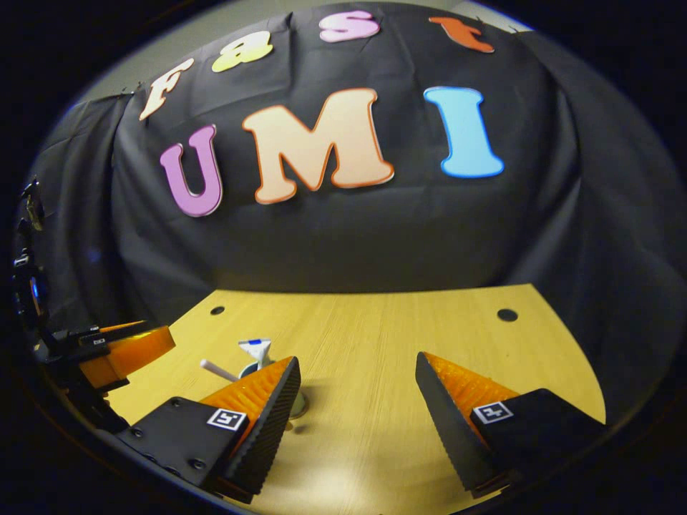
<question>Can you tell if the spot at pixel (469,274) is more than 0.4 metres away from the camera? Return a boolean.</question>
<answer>True</answer>
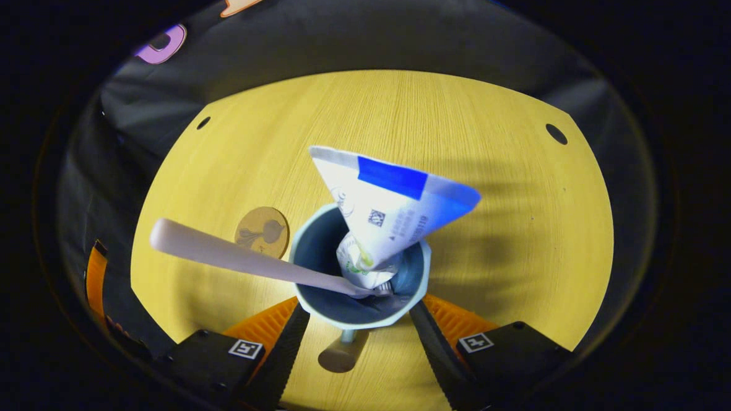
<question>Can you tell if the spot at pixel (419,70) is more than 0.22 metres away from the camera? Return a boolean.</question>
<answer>True</answer>
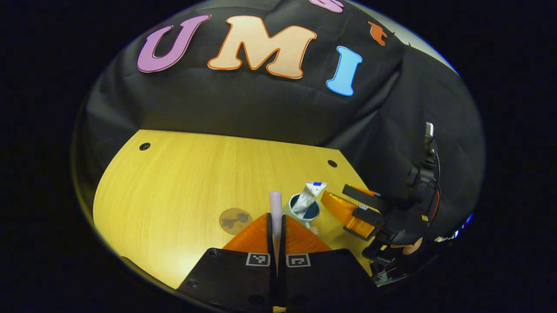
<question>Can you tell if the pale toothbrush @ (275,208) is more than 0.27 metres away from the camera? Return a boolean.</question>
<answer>False</answer>
